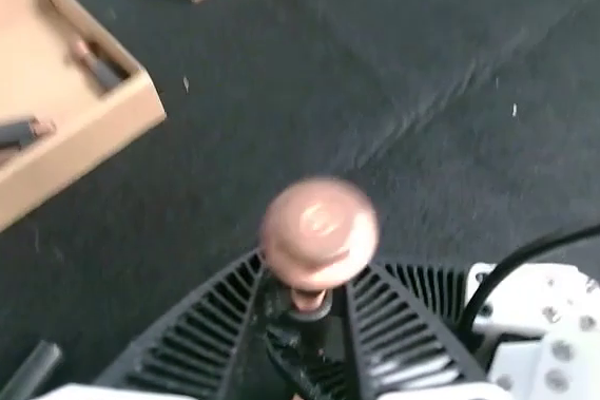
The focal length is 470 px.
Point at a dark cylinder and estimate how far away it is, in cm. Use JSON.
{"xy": [26, 377], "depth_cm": 24.9}
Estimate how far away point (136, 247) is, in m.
0.297
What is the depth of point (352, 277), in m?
0.106
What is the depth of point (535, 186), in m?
0.330
